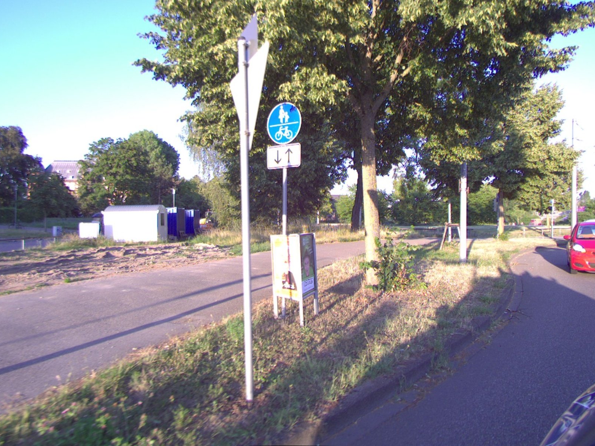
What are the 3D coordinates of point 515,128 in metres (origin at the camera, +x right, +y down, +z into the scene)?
(11.80, -4.93, 20.27)

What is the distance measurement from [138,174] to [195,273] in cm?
6832

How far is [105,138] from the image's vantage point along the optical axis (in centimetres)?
6518

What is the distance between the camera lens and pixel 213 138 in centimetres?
769

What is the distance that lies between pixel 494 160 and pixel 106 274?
22863 mm

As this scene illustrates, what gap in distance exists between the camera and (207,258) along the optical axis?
1257cm

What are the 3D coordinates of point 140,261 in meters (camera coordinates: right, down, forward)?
(-4.88, 1.15, 11.34)

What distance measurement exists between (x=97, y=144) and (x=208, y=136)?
67019 mm

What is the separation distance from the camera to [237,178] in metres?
20.1

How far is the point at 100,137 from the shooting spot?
216 ft

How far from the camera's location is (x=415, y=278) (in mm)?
8039

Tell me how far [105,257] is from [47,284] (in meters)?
4.90

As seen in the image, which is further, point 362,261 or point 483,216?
point 483,216

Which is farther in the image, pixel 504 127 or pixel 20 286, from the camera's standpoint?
pixel 504 127

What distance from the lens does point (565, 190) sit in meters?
42.9

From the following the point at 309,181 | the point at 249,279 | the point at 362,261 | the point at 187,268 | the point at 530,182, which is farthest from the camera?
the point at 530,182

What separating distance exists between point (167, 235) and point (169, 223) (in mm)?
2261

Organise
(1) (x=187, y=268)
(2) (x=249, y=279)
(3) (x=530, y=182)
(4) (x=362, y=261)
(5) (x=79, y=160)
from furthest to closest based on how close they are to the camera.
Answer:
(5) (x=79, y=160) > (3) (x=530, y=182) > (1) (x=187, y=268) > (2) (x=249, y=279) > (4) (x=362, y=261)

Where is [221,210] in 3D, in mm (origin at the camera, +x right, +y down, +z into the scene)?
(-5446, -871, 26153)

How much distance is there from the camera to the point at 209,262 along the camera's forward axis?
1164 centimetres

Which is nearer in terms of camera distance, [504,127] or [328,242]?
[328,242]

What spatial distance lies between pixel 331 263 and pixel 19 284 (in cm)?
766

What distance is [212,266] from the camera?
35.3ft
